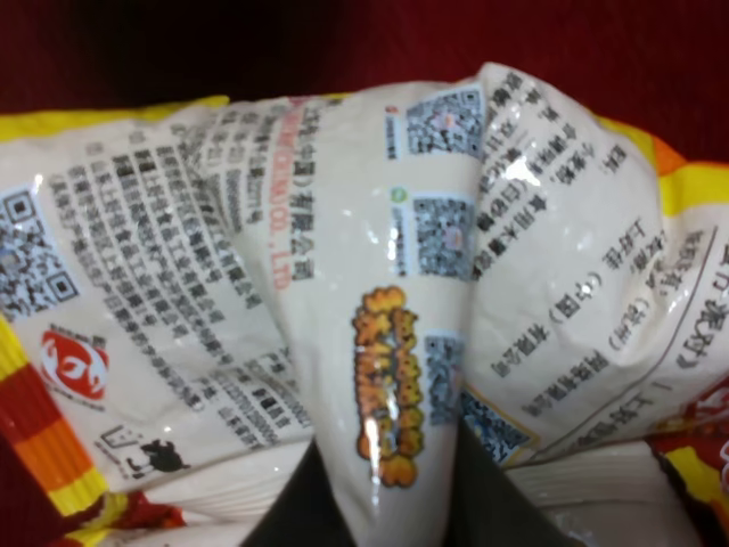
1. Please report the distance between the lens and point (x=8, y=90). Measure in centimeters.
15.1 centimeters
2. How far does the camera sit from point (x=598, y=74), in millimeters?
142 millimeters
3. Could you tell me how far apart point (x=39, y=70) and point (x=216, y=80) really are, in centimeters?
3.9 centimeters
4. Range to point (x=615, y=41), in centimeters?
14.1 centimeters
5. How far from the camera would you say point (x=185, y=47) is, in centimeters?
14.8 centimeters
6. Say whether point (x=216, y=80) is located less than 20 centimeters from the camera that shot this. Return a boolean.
true
